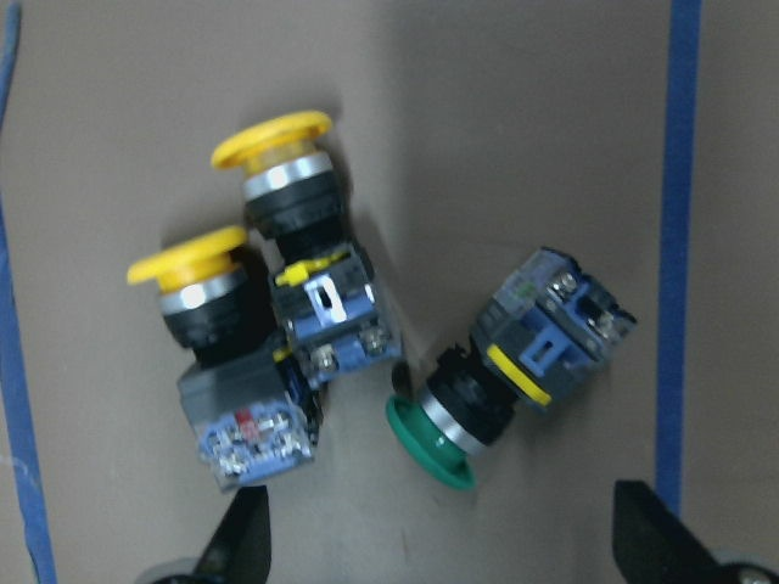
Tell me whether the jaws would still fall short of the yellow-capped push-button switch at (201, 258) once pushed 0.04 m along their axis. No.
Please check if the fingers are aligned to the yellow-capped push-button switch at (201, 258) within 0.05 m. No.
